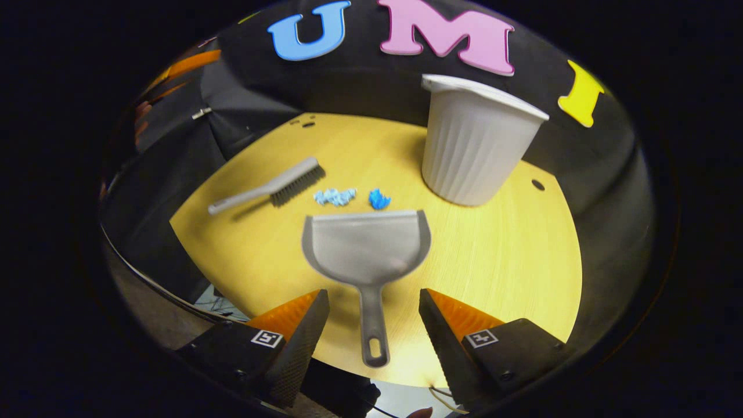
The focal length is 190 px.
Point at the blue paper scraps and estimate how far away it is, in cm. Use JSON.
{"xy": [345, 198], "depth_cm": 36.3}
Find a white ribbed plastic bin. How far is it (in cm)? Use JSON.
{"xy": [473, 145], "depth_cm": 23.7}
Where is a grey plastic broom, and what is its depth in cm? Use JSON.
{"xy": [273, 186], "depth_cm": 34.3}
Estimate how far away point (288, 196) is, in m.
0.377
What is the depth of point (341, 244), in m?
0.307
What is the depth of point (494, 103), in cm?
16.2
